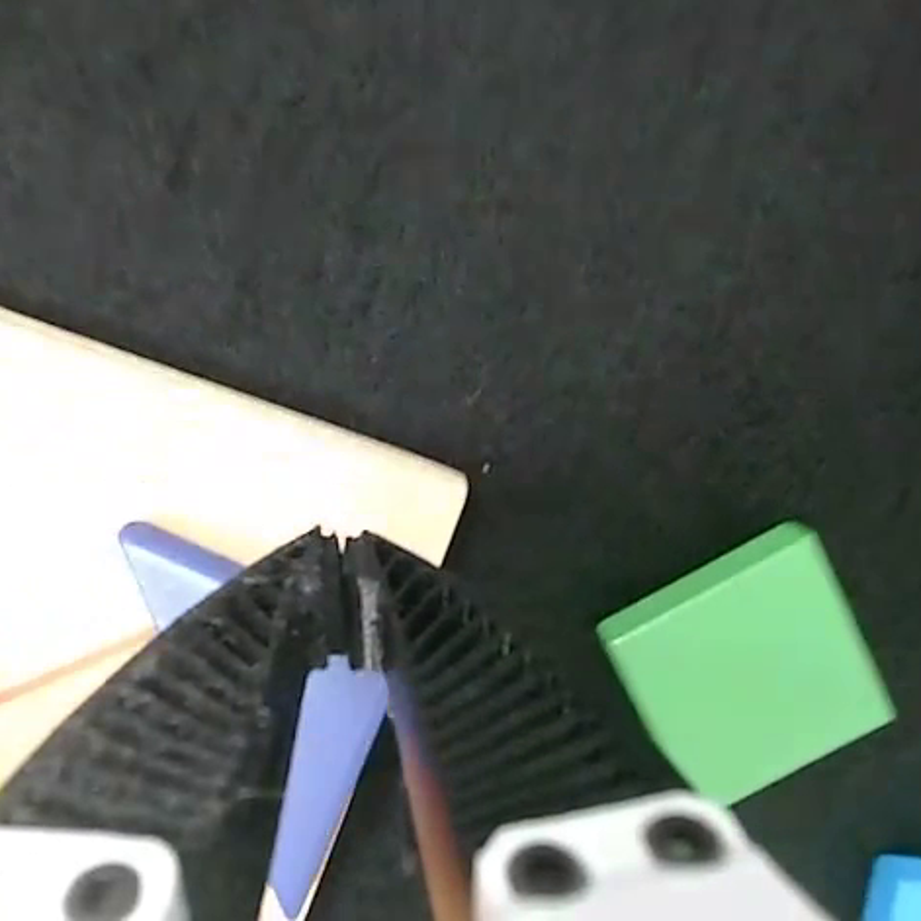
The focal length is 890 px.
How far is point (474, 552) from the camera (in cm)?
14.3
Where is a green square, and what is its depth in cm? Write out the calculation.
Position in the image: (749, 656)
Edge pixels: (698, 569), (801, 767)
Size in the image = √((801 − 698)² + (767 − 569)²) = 223 px
Actual size ≈ 3.6 cm
Distance from the camera = focal length × actual size / size in the image = 890 × 3.6 / 223 = 14.4 cm
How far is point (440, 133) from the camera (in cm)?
13.1
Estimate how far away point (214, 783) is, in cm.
8.3
